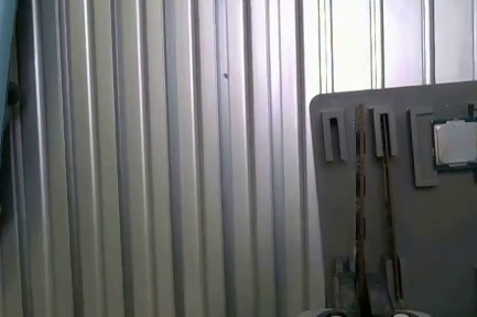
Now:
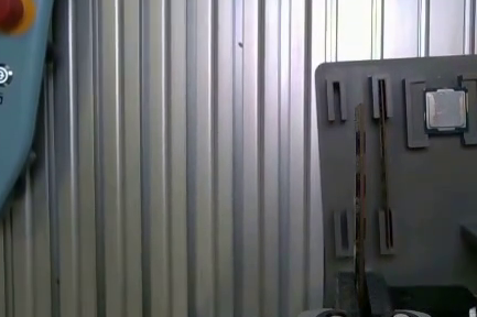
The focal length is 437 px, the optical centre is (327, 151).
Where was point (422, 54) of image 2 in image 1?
[427, 79]
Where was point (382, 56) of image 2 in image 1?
[384, 84]
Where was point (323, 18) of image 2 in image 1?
[316, 44]
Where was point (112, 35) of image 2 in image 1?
[83, 71]
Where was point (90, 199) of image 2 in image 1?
[65, 252]
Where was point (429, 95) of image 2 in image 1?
[437, 128]
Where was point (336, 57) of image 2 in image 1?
[332, 87]
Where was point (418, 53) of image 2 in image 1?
[422, 78]
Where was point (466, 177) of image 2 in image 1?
out of view
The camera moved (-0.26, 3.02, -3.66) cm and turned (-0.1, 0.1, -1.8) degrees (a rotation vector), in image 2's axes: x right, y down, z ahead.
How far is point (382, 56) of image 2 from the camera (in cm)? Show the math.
Same point in image 1: (384, 84)
Lens distortion: small
With the camera's turn undone = (384, 84) rotated by (0.1, -0.1, 1.8) degrees = (385, 85)
Shift in y = 85 - 56 = 29 px
Pixels from centre = 85 - 151 = -66 px
Depth = (focal length * move down - pixels from centre * move ahead) / shift = (437 * 3.02 - (-66) * (-3.66)) / 29 = (1319.74 - 241.56) / 29 = 1078.18 / 29 = 37.2 cm
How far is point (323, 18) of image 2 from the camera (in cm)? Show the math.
Same point in image 1: (316, 44)
Lens distortion: small
With the camera's turn undone = (316, 44) rotated by (0.1, -0.1, 1.8) degrees = (319, 43)
Shift in y = 43 - 18 = 25 px
Pixels from centre = 43 - 151 = -108 px
Depth = (focal length * move down - pixels from centre * move ahead) / shift = (437 * 3.02 - (-108) * (-3.66)) / 25 = (1319.74 - 395.28) / 25 = 924.46 / 25 = 37.0 cm
